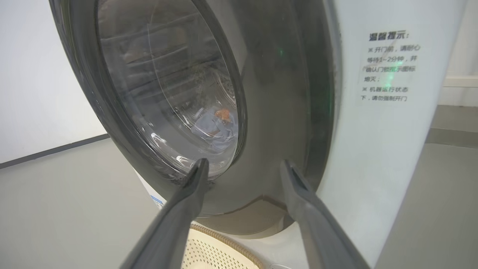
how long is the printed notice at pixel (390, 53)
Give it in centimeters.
close to 4.7 cm
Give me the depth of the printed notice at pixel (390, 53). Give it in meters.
That's 0.111 m.
